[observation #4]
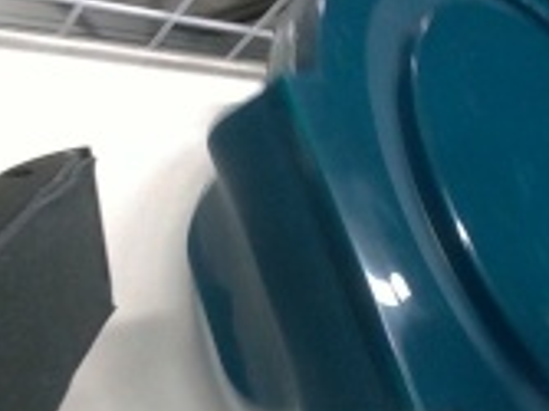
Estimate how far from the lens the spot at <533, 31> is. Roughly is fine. approx. 172 mm
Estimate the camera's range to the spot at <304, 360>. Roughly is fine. approx. 98 mm
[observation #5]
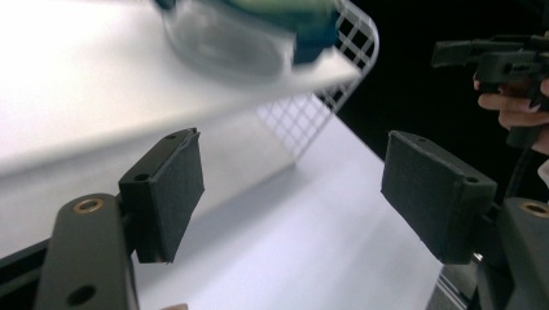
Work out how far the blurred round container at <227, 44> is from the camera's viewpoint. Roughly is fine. approx. 210 mm
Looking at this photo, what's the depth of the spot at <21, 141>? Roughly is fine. approx. 134 mm
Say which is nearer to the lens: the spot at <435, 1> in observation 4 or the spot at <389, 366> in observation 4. the spot at <389, 366> in observation 4
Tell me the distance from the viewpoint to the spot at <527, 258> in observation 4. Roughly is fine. approx. 119 mm
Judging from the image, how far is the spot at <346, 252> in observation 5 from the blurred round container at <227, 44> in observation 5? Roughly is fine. approx. 348 mm
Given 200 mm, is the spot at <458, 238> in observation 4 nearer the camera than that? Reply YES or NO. YES
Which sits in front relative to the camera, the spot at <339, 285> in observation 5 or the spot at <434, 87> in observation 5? the spot at <339, 285> in observation 5
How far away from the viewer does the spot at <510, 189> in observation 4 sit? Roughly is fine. approx. 126 mm
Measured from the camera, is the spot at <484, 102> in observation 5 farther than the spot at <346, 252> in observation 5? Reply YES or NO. NO
